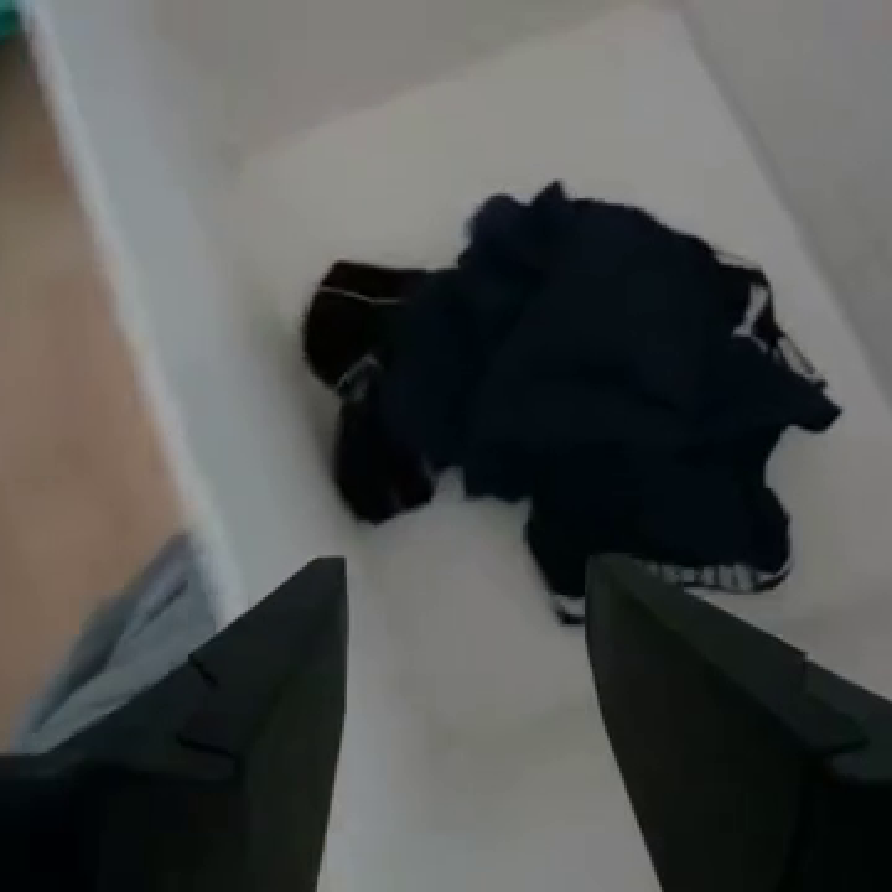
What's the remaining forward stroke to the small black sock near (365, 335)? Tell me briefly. Still 11.4 inches.
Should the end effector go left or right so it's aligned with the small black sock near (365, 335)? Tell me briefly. Easy: left.
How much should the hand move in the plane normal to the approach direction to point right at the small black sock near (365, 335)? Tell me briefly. It's 0.9 inches left and 1.2 inches down.
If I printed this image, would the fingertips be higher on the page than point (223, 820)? Yes.
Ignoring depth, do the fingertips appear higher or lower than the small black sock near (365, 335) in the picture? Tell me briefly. In the picture, the fingertips appear lower than the small black sock near (365, 335).
